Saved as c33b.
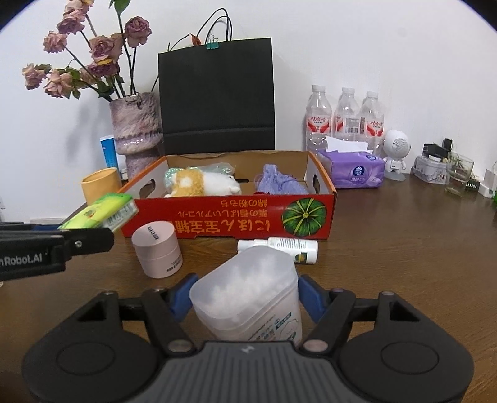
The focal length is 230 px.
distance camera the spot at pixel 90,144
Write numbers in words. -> sixty-two centimetres
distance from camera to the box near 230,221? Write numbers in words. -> thirty-one centimetres
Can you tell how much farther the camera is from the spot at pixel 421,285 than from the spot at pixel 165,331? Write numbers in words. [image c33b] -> sixteen centimetres
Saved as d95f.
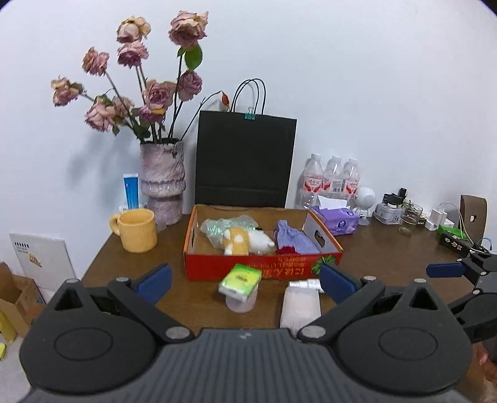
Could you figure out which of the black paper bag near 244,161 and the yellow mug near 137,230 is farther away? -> the black paper bag
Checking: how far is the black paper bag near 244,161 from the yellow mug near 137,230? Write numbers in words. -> thirty-two centimetres
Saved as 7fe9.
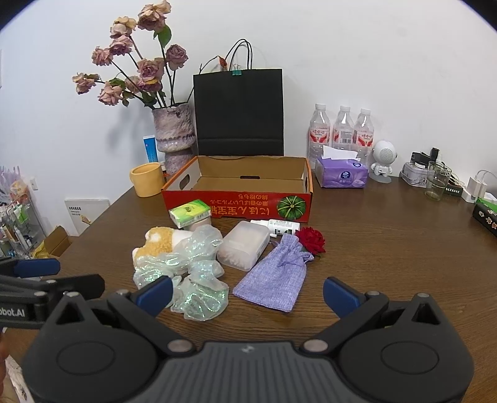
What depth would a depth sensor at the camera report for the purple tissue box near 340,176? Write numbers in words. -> sixty centimetres
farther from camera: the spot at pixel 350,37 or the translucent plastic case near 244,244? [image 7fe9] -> the spot at pixel 350,37
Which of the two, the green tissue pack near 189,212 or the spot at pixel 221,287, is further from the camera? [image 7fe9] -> the green tissue pack near 189,212
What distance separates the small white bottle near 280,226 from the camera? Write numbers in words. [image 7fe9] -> forty-four centimetres
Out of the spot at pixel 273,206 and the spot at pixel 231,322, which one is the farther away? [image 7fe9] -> the spot at pixel 273,206
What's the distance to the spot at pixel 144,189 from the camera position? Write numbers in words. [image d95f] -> sixty centimetres
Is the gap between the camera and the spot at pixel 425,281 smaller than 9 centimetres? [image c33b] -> no
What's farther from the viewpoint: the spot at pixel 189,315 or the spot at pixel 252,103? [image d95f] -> the spot at pixel 252,103
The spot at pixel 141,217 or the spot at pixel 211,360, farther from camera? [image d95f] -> the spot at pixel 141,217
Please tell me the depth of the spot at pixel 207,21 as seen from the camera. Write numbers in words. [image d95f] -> fifty-three centimetres
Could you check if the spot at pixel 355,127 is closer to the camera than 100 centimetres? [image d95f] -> yes
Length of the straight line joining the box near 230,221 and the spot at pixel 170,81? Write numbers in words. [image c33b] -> thirty-six centimetres
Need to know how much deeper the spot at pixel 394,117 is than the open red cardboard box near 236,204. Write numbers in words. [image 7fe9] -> eleven centimetres
